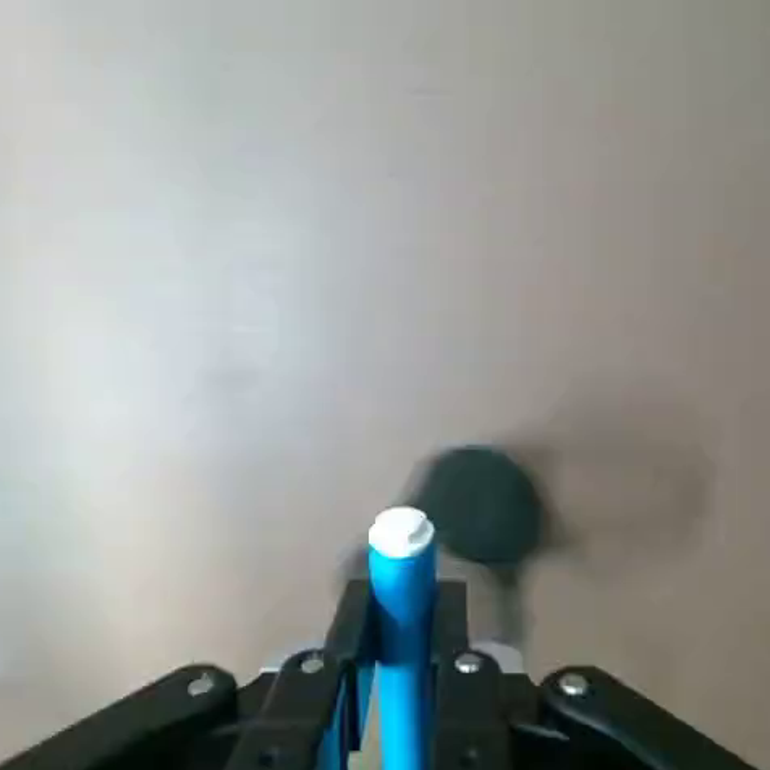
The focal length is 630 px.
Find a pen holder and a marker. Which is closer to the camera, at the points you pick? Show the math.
Pen holder: pixel (476, 507), depth ~ 34.7 cm
Marker: pixel (403, 621), depth ~ 13.4 cm
Compare the depths: 13.4 < 34.7
Answer: marker
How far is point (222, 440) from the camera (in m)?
0.450
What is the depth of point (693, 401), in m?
0.325
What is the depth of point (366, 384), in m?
0.392
